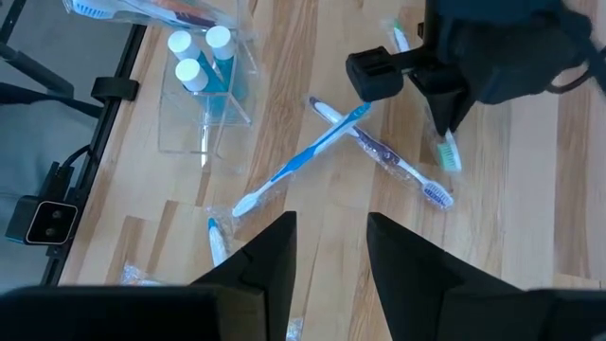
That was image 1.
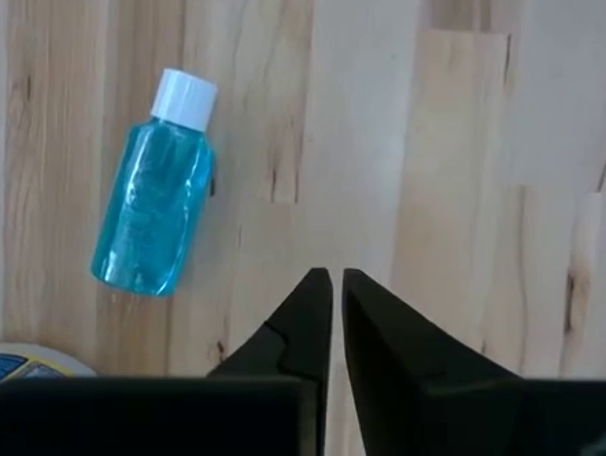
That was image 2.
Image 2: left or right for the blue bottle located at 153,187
Left, that's it.
